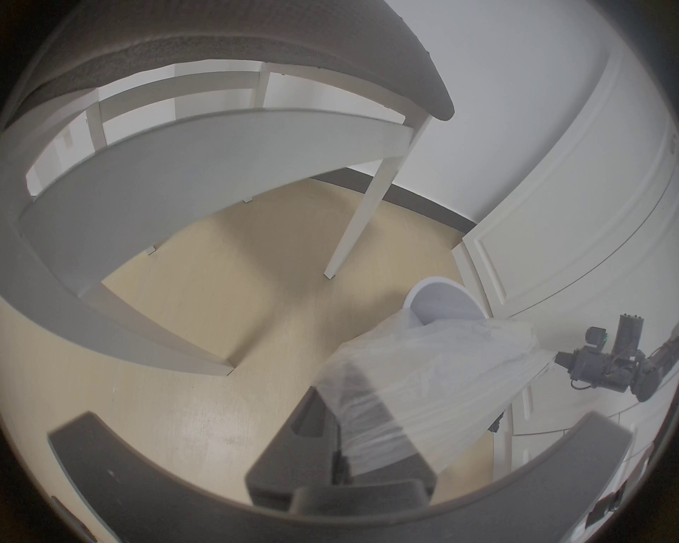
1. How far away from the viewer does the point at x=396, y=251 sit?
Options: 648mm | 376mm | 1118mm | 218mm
648mm
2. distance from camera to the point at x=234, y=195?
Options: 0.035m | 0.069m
0.069m
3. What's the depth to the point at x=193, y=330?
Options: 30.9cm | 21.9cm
30.9cm
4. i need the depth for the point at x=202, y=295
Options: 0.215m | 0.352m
0.352m
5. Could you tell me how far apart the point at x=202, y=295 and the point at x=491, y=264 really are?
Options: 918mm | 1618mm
918mm
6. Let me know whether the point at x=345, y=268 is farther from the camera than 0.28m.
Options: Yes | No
Yes
